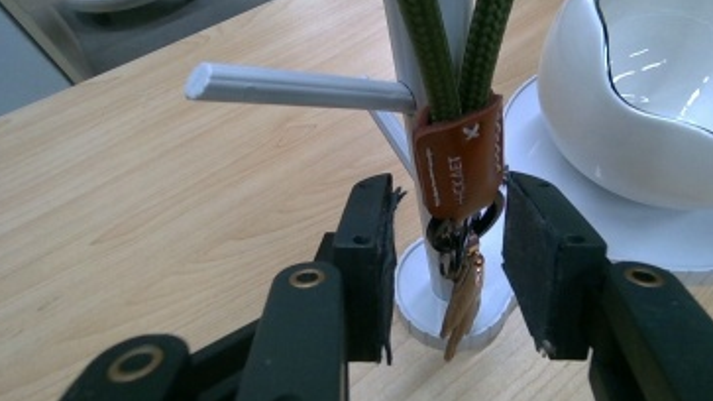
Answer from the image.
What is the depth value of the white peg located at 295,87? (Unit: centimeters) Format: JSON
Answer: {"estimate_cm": 8.3}
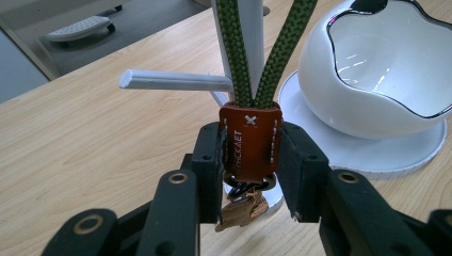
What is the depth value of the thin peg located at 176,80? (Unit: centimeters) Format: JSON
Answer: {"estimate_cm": 8.9}
